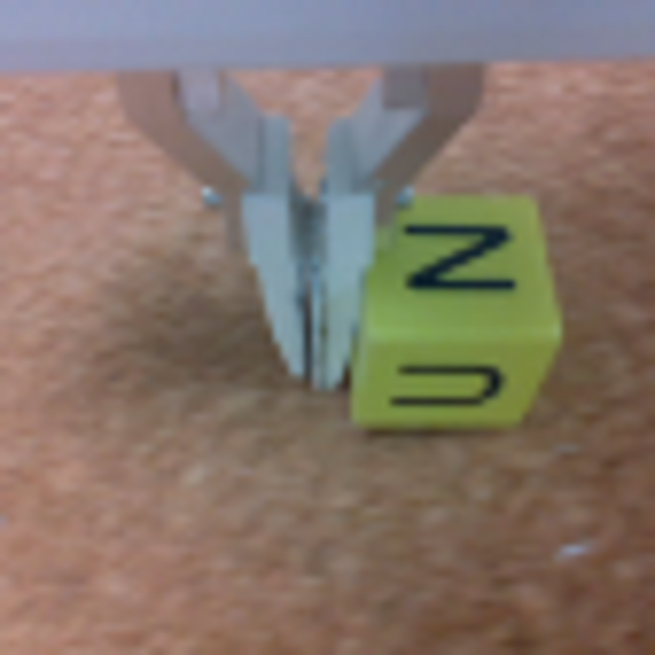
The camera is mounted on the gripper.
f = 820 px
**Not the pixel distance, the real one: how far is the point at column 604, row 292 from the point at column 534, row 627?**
7.7 cm

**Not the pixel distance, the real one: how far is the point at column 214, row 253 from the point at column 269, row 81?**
6.5 cm

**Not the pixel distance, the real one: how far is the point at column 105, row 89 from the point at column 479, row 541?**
17.4 cm

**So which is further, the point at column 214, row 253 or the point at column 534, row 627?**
the point at column 214, row 253

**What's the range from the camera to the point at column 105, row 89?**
24.8 cm

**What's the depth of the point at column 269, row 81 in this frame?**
24.0 cm

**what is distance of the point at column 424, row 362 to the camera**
21.2 cm

